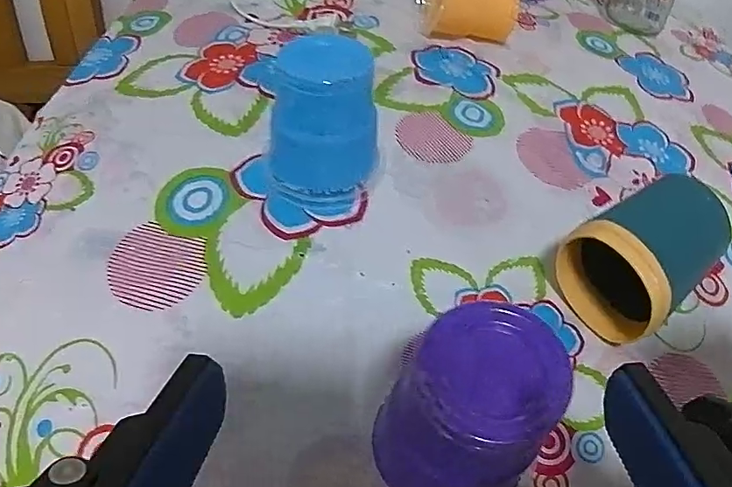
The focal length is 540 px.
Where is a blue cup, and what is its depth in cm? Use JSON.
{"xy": [323, 126], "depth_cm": 28.1}
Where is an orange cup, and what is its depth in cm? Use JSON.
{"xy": [472, 3], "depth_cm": 43.7}
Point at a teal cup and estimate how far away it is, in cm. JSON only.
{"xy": [647, 257], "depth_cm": 23.9}
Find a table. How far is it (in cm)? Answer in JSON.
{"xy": [319, 296], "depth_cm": 27.0}
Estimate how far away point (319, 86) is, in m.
0.266
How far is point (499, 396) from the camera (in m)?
0.159
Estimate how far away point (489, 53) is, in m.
0.468
